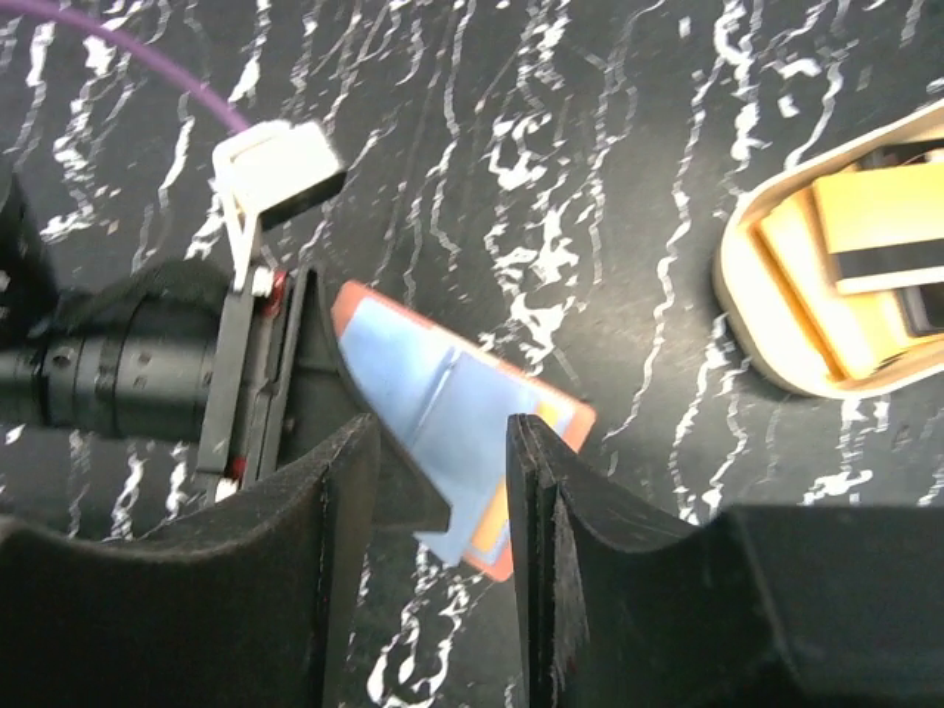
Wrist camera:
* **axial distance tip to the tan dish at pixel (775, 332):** 10.2 cm
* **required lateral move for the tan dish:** right
